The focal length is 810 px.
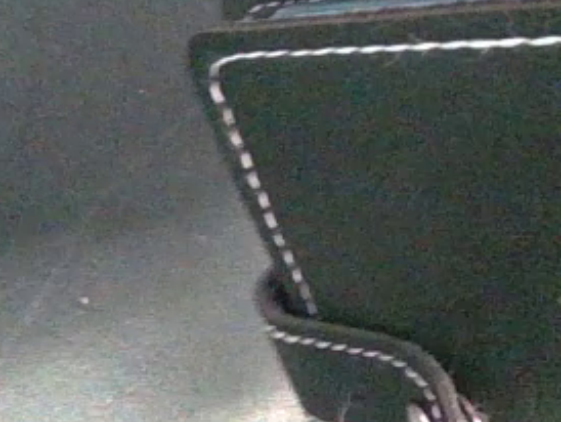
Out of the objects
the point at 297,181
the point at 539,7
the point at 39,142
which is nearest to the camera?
the point at 539,7

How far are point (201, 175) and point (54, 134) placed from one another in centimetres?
3.1

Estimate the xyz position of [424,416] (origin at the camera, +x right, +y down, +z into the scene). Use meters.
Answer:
(0.016, 0.023, 0.090)

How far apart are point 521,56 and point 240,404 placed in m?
0.132

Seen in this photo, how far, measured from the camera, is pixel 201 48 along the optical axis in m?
0.091

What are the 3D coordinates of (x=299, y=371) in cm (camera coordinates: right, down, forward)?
(0.3, 2.1, 10.5)

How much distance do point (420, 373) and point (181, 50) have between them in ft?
0.374

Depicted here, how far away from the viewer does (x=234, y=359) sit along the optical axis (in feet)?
0.598

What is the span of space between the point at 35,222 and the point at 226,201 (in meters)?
0.040

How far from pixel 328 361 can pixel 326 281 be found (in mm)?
11

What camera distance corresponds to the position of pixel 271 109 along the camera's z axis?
89 mm

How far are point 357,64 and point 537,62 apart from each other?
0.79 inches

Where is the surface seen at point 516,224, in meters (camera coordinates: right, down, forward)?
(0.022, 0.001, 0.074)

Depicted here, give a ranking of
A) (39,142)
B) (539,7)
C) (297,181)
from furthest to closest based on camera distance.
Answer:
(39,142) > (297,181) > (539,7)

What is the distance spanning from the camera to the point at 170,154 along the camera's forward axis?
180 mm

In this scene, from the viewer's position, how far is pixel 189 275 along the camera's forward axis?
18.0 cm

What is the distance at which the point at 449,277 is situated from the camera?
82 mm

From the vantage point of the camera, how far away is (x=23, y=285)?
0.166 m

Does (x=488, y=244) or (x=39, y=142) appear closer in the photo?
(x=488, y=244)

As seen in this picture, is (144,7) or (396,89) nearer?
(396,89)

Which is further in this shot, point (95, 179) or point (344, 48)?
point (95, 179)

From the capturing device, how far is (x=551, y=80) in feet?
0.214

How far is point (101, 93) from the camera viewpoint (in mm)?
175
